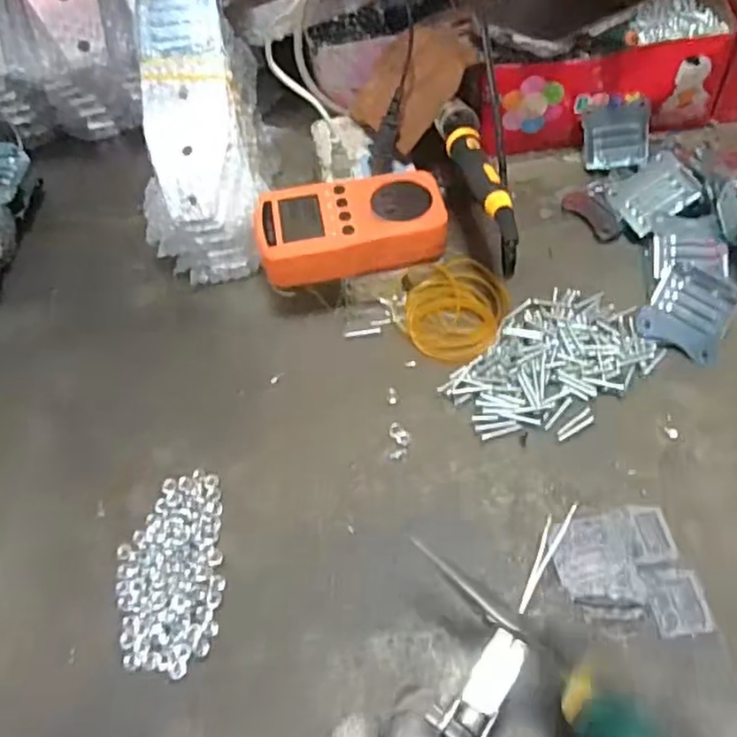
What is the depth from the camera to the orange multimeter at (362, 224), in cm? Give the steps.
Edge pixels: (256, 245), (447, 211)
Physical size across the view ≈ 13.5 cm
Size in pixels = sqrt((447 - 256)^2 + (245 - 211)^2) = 194 px
Focal length ≈ 660 px
Depth = focal length * physical size / size in pixels = 660 * 13.5 / 194 = 45.9 cm
